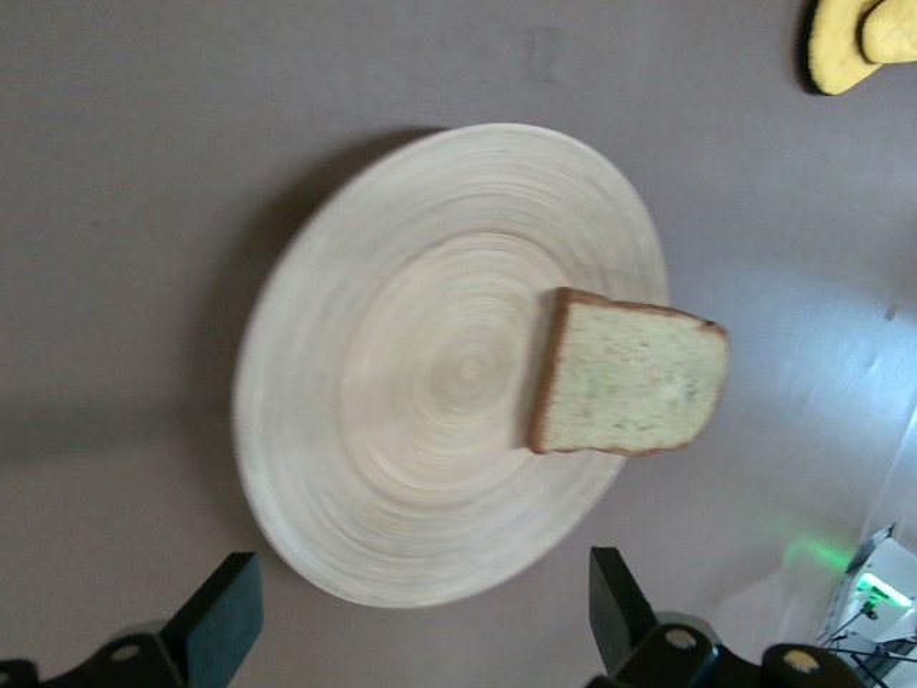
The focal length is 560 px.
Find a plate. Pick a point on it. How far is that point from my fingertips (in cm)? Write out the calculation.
Where the fingertips would meet: pixel (428, 560), depth: about 16.4 cm
Plate: pixel (414, 387), depth: about 33.8 cm
Forward = object depth - fingertip depth = 33.8 - 16.4 = 17.4 cm
Right of the fingertips: about -1.9 cm
Down from the fingertips: about -4.0 cm
Total distance = sqrt(forward^2 + right^2 + down^2) = sqrt(17.4^2 + (-1.9)^2 + (-4.0)^2) = 18.0 cm
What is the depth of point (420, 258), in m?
0.303
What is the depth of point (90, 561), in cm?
27.6
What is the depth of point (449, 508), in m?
0.375
